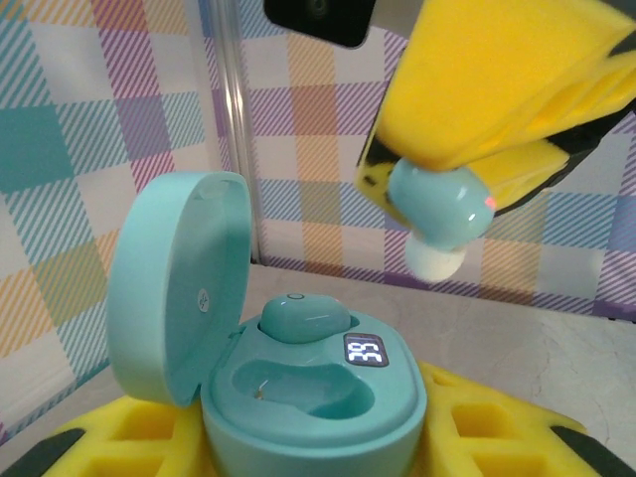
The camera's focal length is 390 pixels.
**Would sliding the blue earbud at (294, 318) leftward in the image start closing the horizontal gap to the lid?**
Yes

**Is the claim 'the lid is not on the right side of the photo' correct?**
Yes

